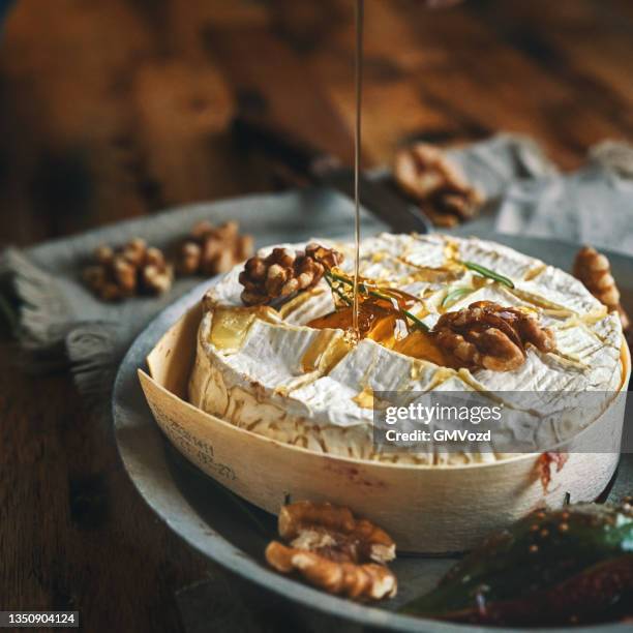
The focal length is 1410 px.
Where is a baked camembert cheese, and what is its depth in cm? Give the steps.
Location: (400, 345)
Edge pixels: (196, 355), (621, 330)
Apparent size = √((621 - 196)² + (355 - 330)²) = 426 px
True size ≈ 10.8 cm
Depth = focal length · true size / apparent size = 1410 · 10.8 / 426 = 35.7 cm
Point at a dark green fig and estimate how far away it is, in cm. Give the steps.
Location: (542, 571)
Edge pixels: (403, 610), (631, 546)
Apparent size = √((631 - 403)² + (610 - 546)²) = 237 px
True size ≈ 5.4 cm
Depth = focal length · true size / apparent size = 1410 · 5.4 / 237 = 32.1 cm
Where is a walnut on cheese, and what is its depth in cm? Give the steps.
Location: (491, 336)
Edge pixels: (433, 332), (554, 339)
Apparent size = √((554 - 433)² + (339 - 332)²) = 121 px
True size ≈ 3.0 cm
Depth = focal length · true size / apparent size = 1410 · 3.0 / 121 = 35.0 cm
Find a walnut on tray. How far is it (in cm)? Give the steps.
Location: (334, 550)
Edge pixels: (278, 525), (395, 578)
Apparent size = √((395 - 278)² + (578 - 525)²) = 128 px
True size ≈ 3.0 cm
Depth = focal length · true size / apparent size = 1410 · 3.0 / 128 = 33.0 cm
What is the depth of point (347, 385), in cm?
34.6
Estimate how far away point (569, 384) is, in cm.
34.3
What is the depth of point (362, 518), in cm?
33.6
